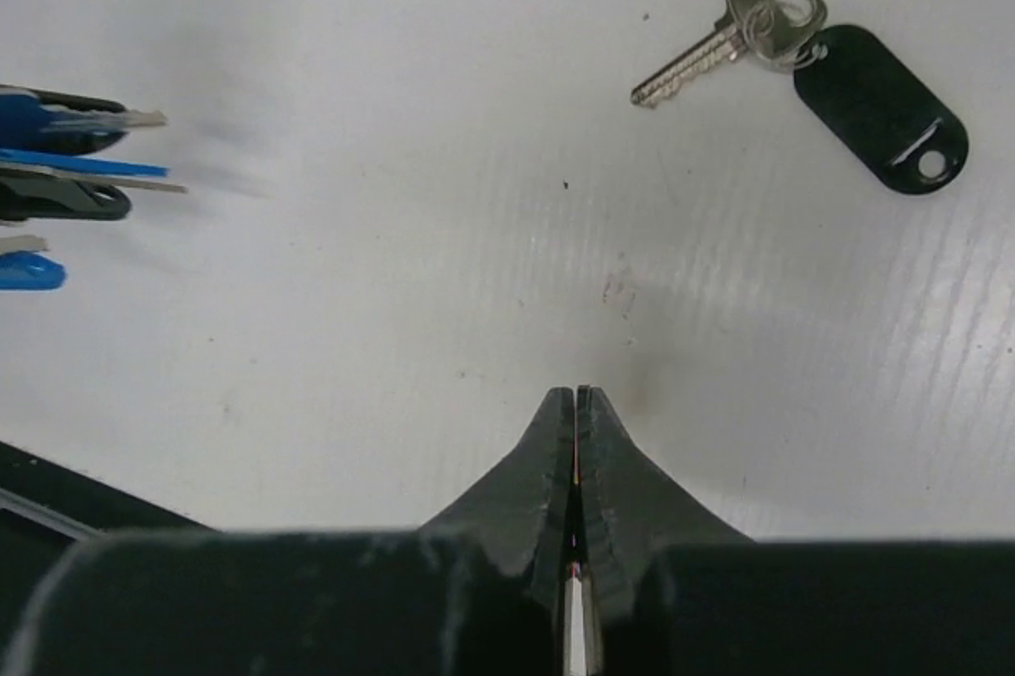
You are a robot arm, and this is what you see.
Operator: Is the black key tag at x=891, y=122 closer to the image's left edge than to its right edge?
A: no B: yes
Robot: A
Operator: Pushing the black key tag at x=891, y=122 rightward: does that bring it nearer the image centre?
A: no B: yes
Robot: A
